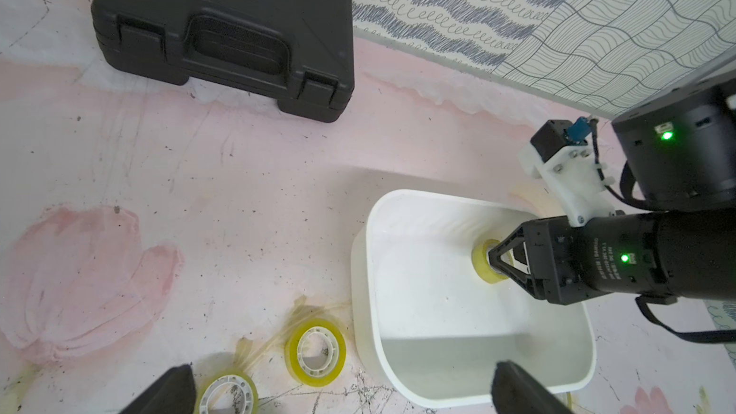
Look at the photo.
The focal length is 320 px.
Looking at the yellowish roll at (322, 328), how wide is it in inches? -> 2.0 inches
